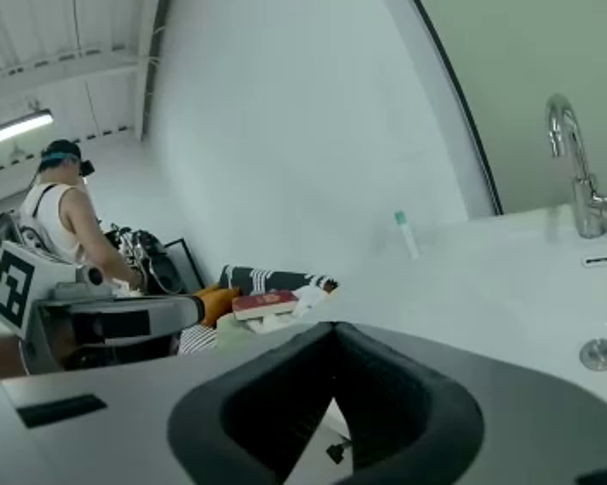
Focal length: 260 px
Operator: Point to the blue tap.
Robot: I don't see a blue tap.
Operator: What's the as-the-crow-flies distance from the surface at x=114, y=88 to the tap at pixel x=578, y=174?
Robot: 143.8in.
